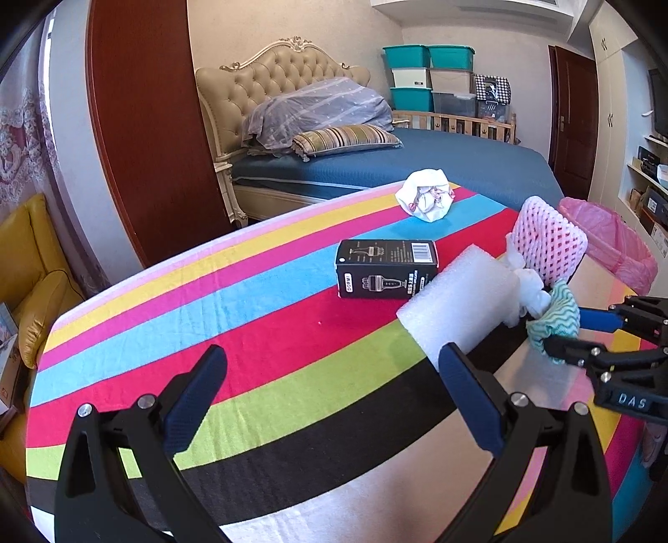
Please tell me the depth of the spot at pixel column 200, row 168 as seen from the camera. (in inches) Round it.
Looks like 21 inches.
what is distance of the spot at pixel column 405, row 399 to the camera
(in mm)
It's about 150 millimeters away.
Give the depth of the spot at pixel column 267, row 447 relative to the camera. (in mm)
About 132 millimeters.
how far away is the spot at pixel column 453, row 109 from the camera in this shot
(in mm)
The depth is 2447 millimeters.
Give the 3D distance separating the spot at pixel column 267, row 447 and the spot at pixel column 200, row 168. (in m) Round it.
About 0.63 meters apart.
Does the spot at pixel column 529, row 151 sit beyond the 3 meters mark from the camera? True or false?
false
